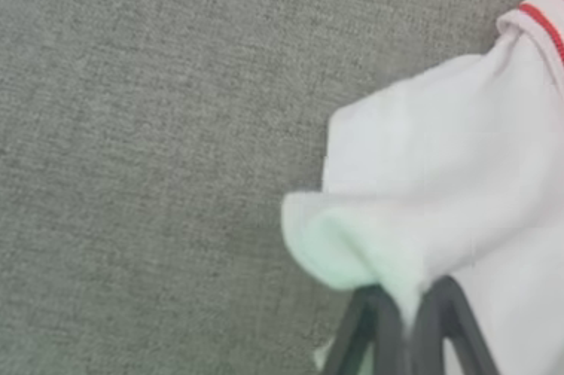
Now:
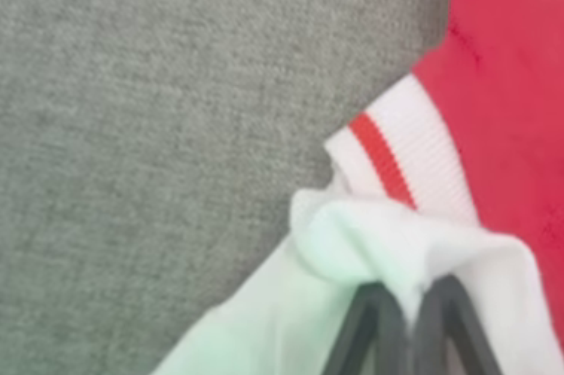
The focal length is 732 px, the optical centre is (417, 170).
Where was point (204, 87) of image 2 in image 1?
[408, 5]
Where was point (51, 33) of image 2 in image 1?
out of view
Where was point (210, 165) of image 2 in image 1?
[415, 52]
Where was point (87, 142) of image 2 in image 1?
[342, 35]
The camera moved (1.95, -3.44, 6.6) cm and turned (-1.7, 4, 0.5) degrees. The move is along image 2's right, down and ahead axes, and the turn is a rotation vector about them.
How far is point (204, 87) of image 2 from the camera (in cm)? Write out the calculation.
In image 1: (408, 5)
Lens distortion: small
Without the rotation = (408, 5) rotated by (1.7, -4, -0.5) degrees = (355, -18)
Shift in x = 355 − 204 = 151 px
Pixels from centre = 355 − 417 = -62 px
Depth = (focal length × move right − pixels from centre × move ahead) / shift = (732 × 1.95 − (-62) × 6.6) / 151 = (1427.4 − (-409.2)) / 151 = 1836.6 / 151 = 12.2 cm
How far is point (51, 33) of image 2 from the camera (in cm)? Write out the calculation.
In image 1: out of view, so can't triangulate
Estimated depth ≈ 11.6 cm
